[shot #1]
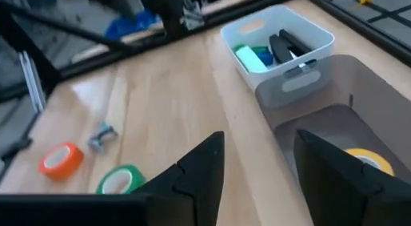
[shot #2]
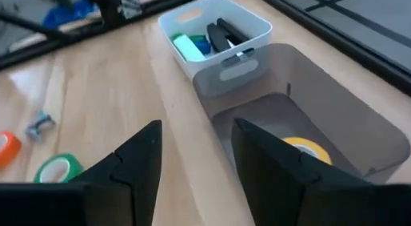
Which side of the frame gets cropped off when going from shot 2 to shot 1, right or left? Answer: right
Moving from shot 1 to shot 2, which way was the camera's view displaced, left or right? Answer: right
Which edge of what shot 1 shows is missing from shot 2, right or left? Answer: left
